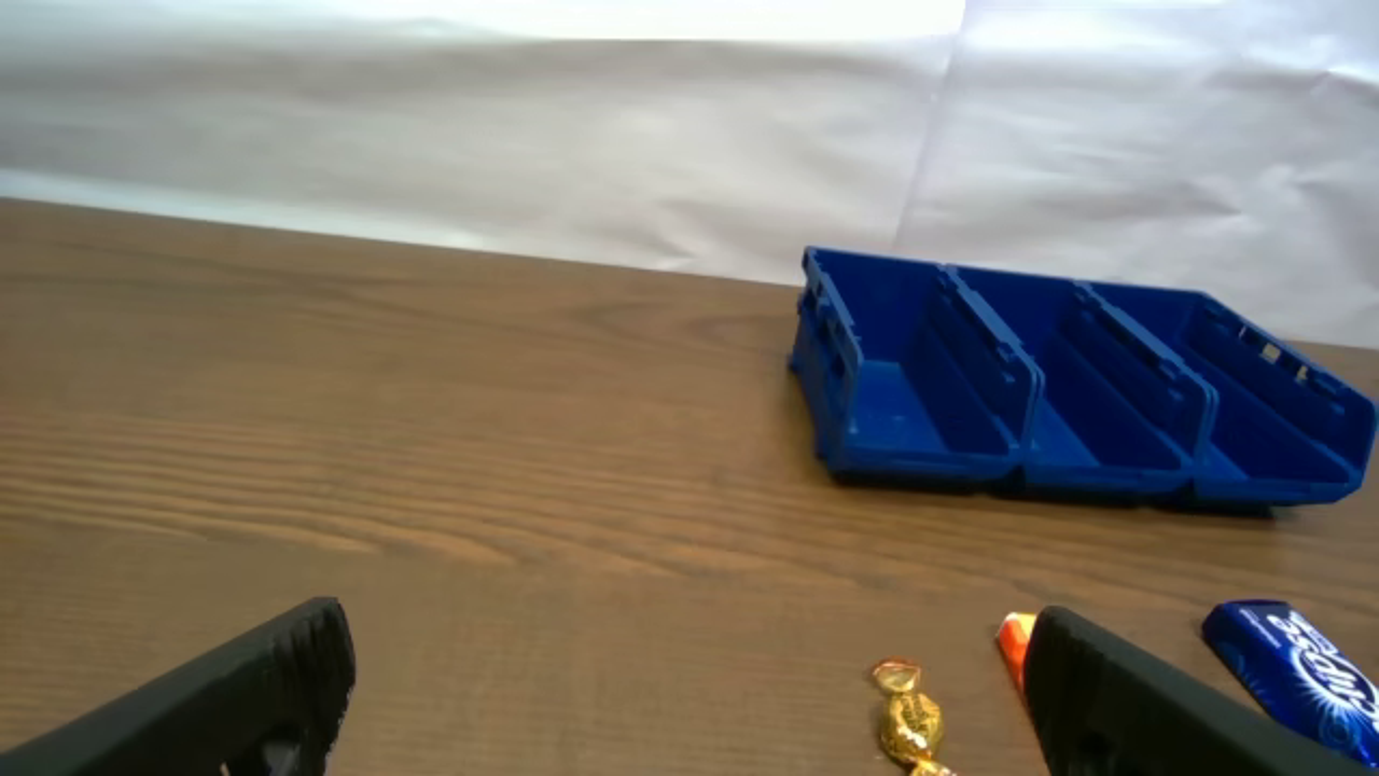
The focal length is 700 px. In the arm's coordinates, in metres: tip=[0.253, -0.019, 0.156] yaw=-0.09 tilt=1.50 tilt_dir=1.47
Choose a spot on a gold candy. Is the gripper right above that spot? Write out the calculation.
Gold candy: at (912, 721)
Where the gripper would land: below the image
Offset right in the image ≈ 0.104 m
Offset up in the image ≈ 0.103 m
Image right, in the arm's axes = (cos(yaw), sin(yaw)) = (cos(-0.09), sin(-0.09)) = (0.996, -0.090)
Image up, in the arm's axes = (-sin(yaw), cos(yaw)) = (0.090, 0.996)
Move = offset right × image right + offset up × image up = 0.104 × (0.996, -0.090) + 0.103 × (0.090, 0.996) = (0.113, 0.093) m
Target = tip + move = (0.253, -0.019) + (0.113, 0.093) = (0.366, 0.074) m
Distance to move = √(0.113² + 0.093²) = 0.146 m
Lined up (within 0.02 m)? 0.146 ≥ 0.02, so no
